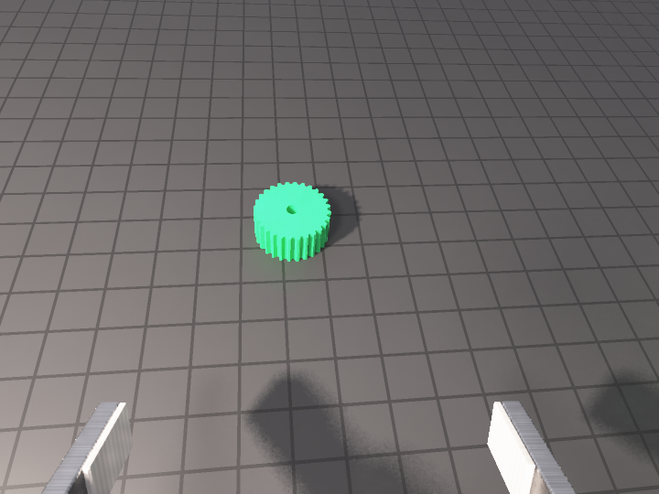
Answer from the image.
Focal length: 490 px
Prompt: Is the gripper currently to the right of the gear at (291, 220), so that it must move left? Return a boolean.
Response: true

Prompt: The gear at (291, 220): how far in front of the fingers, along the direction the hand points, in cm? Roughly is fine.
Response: 11 centimeters

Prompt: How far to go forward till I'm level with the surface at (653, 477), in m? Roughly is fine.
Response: 0.03 meters

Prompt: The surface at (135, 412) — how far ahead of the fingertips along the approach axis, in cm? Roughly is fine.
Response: 4 centimeters

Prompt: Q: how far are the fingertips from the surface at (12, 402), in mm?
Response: 131 millimeters

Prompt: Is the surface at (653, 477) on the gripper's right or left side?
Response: right

